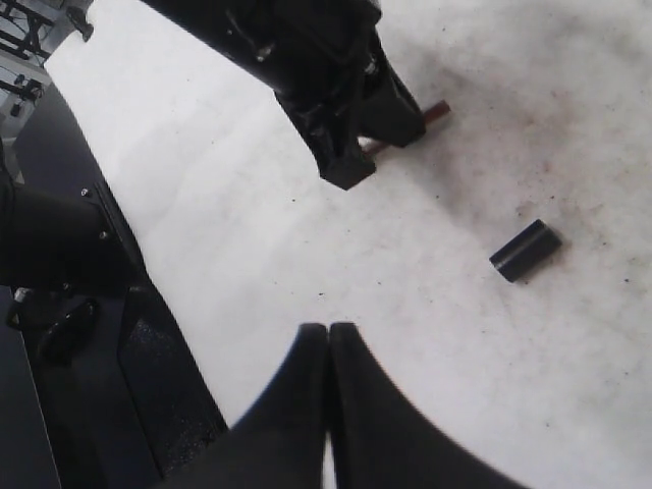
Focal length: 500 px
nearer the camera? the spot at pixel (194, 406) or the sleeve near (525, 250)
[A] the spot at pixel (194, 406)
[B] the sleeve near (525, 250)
B
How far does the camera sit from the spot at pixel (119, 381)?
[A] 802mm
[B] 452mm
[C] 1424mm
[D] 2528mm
B
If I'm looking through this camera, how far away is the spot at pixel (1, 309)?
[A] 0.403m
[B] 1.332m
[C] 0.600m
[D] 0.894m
C
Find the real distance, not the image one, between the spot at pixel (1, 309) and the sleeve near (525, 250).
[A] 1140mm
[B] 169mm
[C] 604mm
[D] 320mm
C
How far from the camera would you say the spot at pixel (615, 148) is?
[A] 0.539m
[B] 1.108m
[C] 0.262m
C
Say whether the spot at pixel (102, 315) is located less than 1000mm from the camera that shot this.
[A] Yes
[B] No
A
